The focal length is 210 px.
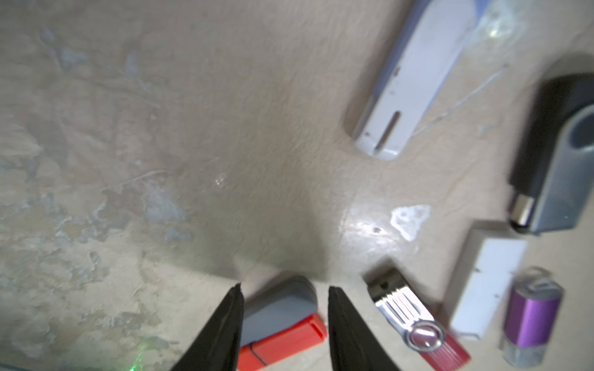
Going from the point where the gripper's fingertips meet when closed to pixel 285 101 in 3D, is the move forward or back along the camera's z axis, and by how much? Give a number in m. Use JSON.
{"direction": "back", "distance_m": 0.022}

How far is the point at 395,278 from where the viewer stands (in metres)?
0.095

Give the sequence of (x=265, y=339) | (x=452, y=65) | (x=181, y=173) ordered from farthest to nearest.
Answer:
(x=265, y=339), (x=181, y=173), (x=452, y=65)

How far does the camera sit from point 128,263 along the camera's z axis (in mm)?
98

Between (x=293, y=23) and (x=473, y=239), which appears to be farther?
(x=473, y=239)

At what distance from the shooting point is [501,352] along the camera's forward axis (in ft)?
0.369

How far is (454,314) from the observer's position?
9.5cm

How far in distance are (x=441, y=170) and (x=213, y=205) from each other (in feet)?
0.299

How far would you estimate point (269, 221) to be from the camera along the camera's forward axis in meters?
0.088

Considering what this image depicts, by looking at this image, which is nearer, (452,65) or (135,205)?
(452,65)

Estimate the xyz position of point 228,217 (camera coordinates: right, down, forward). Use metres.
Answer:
(-0.027, 0.014, 0.088)

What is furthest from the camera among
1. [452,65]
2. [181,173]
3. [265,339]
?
[265,339]

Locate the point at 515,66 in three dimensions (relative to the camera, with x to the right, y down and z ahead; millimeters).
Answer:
(73, -35, 68)

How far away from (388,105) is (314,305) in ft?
0.283

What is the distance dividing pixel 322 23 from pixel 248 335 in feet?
0.433

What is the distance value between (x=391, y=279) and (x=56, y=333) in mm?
182

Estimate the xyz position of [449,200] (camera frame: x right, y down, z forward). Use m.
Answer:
(0.064, 0.007, 0.084)

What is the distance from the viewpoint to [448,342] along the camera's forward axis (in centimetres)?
9.4

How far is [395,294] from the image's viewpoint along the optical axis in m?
0.093

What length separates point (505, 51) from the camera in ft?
0.218

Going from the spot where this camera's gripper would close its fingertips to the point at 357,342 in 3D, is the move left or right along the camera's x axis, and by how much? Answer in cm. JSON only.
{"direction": "right", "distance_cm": 2.0}

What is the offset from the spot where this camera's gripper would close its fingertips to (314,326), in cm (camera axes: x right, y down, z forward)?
(1.2, 1.6, 0.7)

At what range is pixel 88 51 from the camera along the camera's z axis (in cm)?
6.9

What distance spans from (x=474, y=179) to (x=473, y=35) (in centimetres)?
4.7

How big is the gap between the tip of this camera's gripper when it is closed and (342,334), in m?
0.027

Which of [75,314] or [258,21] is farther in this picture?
[75,314]

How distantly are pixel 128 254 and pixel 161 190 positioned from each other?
0.038 meters
